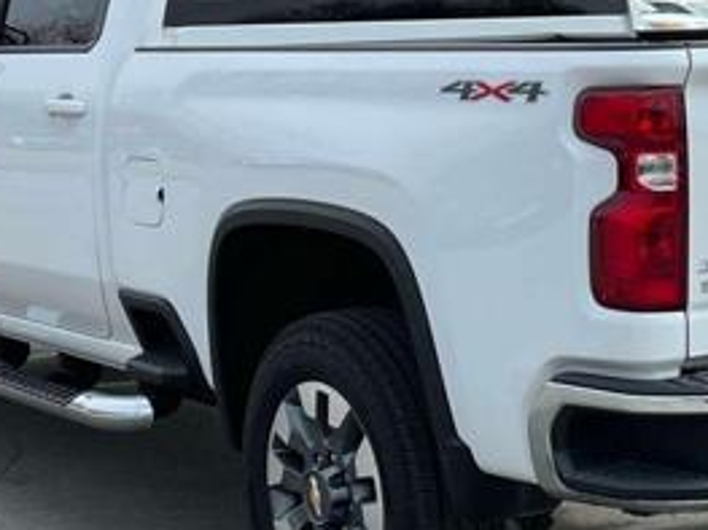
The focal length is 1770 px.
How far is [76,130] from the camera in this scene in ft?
17.5

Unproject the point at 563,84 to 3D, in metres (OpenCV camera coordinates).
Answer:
(0.43, -0.37, 3.59)

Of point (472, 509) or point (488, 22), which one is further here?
point (488, 22)

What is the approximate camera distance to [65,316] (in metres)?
5.69

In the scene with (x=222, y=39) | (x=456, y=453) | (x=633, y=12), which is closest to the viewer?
(x=456, y=453)

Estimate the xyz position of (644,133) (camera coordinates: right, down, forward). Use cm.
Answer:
(58, -27, 352)

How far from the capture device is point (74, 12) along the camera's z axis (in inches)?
221

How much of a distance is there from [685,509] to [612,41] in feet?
3.28

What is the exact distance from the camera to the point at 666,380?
11.8ft

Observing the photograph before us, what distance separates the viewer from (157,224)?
498 centimetres

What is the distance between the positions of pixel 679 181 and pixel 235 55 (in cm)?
152

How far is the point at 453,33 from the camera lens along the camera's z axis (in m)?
5.67

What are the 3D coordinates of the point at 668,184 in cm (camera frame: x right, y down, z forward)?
(64, -16, 354)

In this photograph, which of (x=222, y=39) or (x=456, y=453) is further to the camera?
(x=222, y=39)

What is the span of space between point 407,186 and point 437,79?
26 centimetres

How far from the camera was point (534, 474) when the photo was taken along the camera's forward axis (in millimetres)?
3776

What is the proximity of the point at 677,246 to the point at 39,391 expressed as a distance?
8.94 feet

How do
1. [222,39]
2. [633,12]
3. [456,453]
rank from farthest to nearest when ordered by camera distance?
[633,12] > [222,39] > [456,453]

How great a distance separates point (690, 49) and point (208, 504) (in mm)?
3128

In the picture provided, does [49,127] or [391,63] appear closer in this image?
[391,63]

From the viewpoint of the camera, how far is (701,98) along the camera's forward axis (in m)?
3.54

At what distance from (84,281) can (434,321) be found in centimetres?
174

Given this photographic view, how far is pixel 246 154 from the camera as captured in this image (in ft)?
14.9
